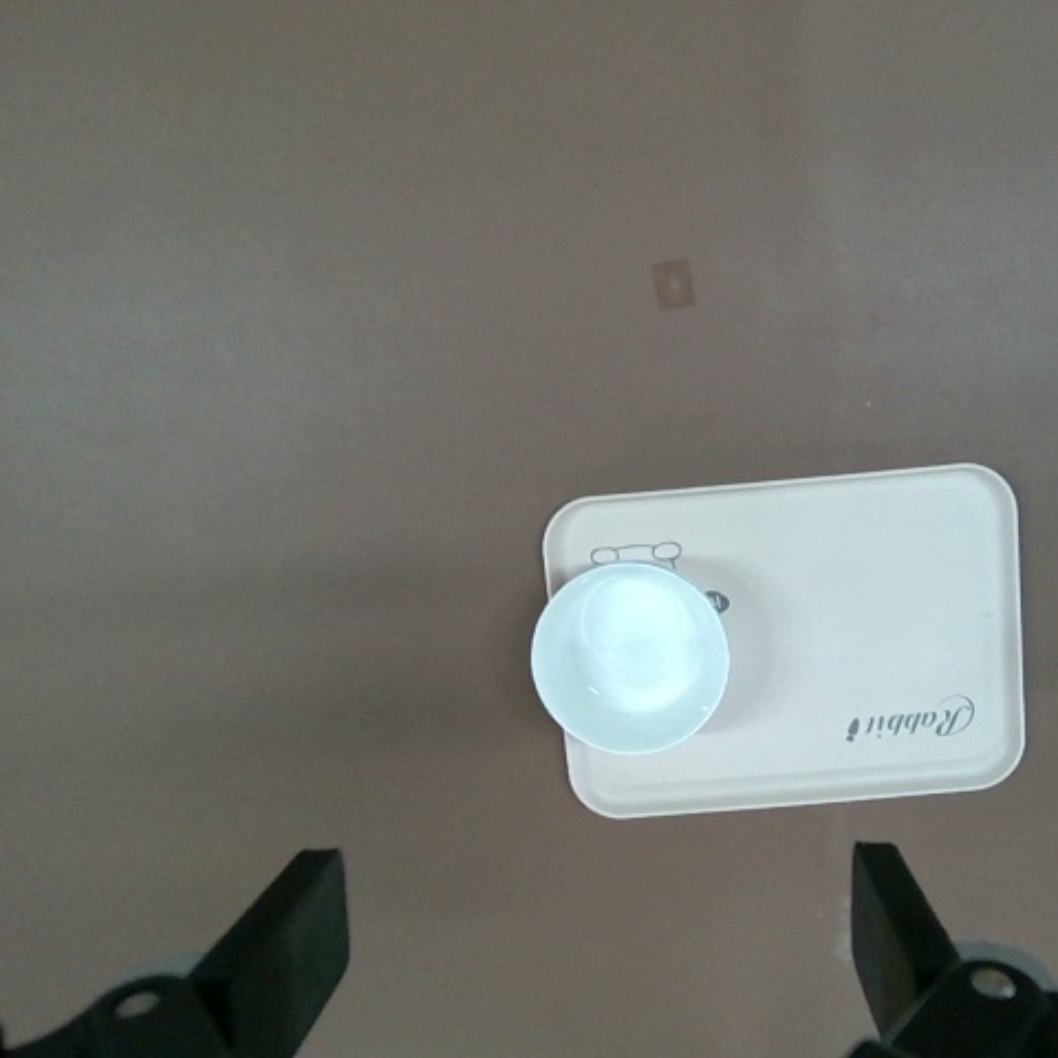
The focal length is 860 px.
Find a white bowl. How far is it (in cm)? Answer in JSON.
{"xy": [629, 657], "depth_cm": 55.3}
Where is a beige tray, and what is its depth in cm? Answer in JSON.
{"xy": [915, 574], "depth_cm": 55.5}
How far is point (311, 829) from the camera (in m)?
0.592
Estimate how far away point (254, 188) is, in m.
0.533
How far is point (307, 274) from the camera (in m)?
0.539
